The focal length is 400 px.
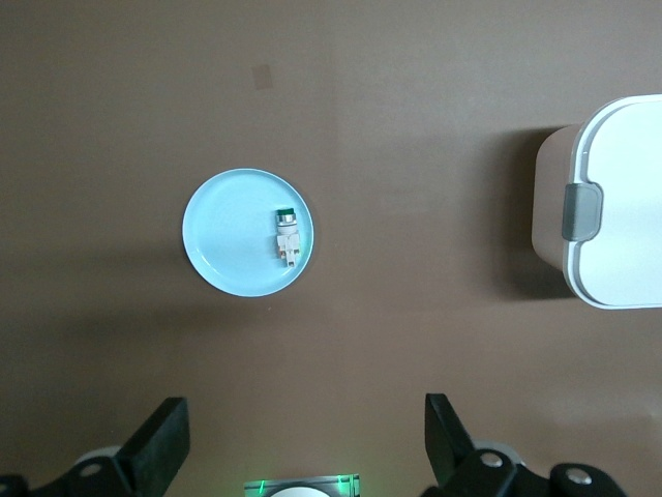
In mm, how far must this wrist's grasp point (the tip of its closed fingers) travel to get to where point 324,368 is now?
487

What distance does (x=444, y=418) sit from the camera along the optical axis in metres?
0.127

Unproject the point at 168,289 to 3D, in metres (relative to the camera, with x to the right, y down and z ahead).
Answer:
(-0.249, 0.054, 0.599)

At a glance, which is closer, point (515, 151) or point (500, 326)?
point (515, 151)

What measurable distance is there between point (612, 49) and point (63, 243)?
821 mm

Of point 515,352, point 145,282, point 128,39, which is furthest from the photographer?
point 515,352

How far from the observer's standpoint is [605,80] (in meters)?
0.554

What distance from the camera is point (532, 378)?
652 mm

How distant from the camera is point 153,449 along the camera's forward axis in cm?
12.1

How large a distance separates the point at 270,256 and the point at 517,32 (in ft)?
1.505

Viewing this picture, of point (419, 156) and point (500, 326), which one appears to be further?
point (500, 326)

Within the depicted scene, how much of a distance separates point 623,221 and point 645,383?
387 mm

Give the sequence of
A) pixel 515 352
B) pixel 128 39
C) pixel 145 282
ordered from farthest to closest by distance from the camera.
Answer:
pixel 515 352
pixel 145 282
pixel 128 39

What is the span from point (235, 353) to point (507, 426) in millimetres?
468

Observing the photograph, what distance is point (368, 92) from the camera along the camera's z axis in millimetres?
547

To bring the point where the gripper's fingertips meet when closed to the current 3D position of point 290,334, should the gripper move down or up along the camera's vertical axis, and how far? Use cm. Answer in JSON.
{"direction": "down", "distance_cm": 6.4}

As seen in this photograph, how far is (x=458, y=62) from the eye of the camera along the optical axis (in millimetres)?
542

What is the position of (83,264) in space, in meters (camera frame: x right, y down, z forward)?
(-0.370, 0.017, 0.586)

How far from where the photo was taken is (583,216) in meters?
0.440

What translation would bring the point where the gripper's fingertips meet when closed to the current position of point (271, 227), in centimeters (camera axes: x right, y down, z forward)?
(-8.1, -10.0, 41.7)

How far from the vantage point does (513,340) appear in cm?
63.6

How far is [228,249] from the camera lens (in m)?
0.585

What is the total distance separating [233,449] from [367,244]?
410mm

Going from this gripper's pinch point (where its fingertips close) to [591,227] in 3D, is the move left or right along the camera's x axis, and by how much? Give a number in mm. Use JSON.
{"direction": "right", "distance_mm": 296}

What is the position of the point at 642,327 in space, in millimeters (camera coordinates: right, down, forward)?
(496, 120, 638)

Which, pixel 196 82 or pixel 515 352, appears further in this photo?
pixel 515 352

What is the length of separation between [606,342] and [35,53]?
933 mm
